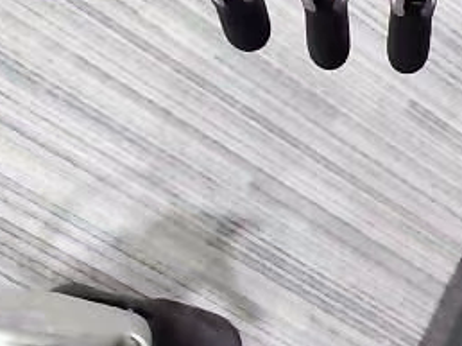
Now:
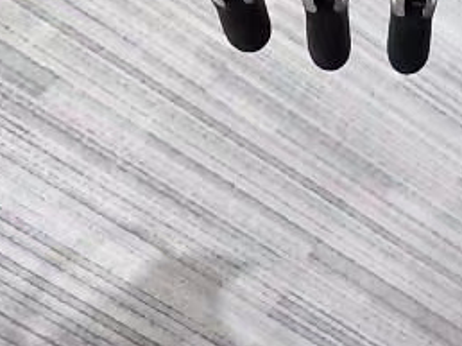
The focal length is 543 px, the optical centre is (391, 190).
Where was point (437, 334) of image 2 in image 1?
[378, 262]
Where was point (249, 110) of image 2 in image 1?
[186, 35]
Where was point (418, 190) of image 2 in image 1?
[362, 121]
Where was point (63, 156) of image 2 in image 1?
out of view
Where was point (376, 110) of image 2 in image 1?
hidden
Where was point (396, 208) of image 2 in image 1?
[340, 139]
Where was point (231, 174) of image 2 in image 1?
[168, 101]
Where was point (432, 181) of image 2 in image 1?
[377, 112]
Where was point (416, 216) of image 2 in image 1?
[360, 146]
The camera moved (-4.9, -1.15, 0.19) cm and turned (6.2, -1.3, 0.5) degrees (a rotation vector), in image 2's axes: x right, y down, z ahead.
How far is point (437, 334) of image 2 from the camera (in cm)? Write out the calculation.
In image 1: (378, 262)
Lens distortion: small
With the camera's turn undone = (378, 262) rotated by (-6.2, 1.3, -0.5) degrees = (391, 323)
Disparity in x = 391 − 437 = -46 px
Pixels from centre = 391 − 391 = 0 px
Depth = (focal length × move right − pixels from centre × move ahead) ÷ disparity = (543 × (-4.9) − 0 × 0.19) ÷ (-46) = (-2660.7 − 0) ÷ (-46) = -2660.7 ÷ (-46) = 57.8 cm
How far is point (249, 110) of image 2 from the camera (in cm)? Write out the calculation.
In image 1: (186, 35)
Lens distortion: small
With the camera's turn undone = (186, 35) rotated by (-6.2, 1.3, -0.5) degrees = (204, 100)
Disparity in x = 204 − 249 = -45 px
Pixels from centre = 204 − 391 = -187 px
Depth = (focal length × move right − pixels from centre × move ahead) ÷ disparity = (543 × (-4.9) − (-187) × 0.19) ÷ (-45) = (-2660.7 − (-35.53)) ÷ (-45) = -2625.17 ÷ (-45) = 58.3 cm
